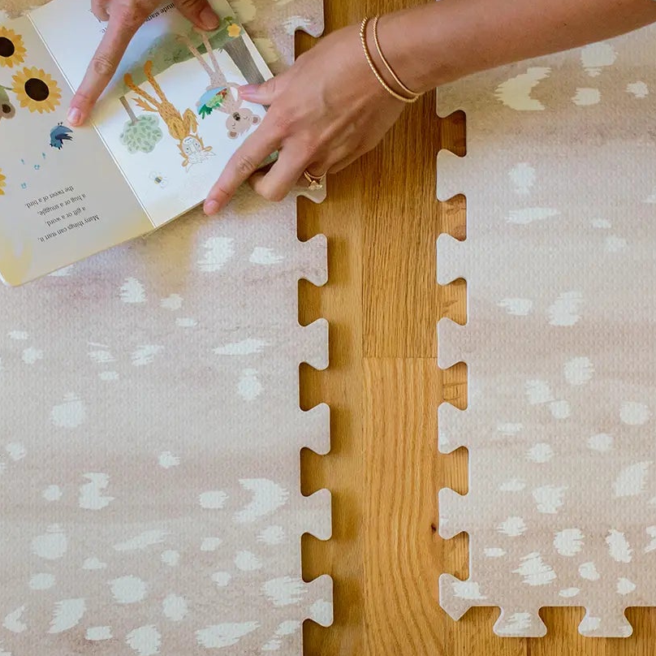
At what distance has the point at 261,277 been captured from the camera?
948mm

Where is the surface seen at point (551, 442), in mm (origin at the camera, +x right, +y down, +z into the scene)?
(190, 98, 956)

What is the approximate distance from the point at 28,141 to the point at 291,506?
0.38m

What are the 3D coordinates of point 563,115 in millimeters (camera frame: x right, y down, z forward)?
(202, -183, 982)

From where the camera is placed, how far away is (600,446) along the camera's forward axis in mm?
960

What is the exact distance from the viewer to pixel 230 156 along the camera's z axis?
3.09 ft

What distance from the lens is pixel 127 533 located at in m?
0.92

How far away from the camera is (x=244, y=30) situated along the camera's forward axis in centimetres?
96

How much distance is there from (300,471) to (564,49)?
15.5 inches

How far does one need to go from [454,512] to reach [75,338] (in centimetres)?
36

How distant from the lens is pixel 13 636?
90 cm

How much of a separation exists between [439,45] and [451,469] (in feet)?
1.15

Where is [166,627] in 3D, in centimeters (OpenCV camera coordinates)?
(-14, 25, 92)

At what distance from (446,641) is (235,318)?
13.0 inches

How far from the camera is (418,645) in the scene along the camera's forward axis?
3.09 ft

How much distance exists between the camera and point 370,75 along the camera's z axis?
0.88 metres

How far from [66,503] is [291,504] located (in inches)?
7.5

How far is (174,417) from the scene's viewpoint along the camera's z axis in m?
0.93
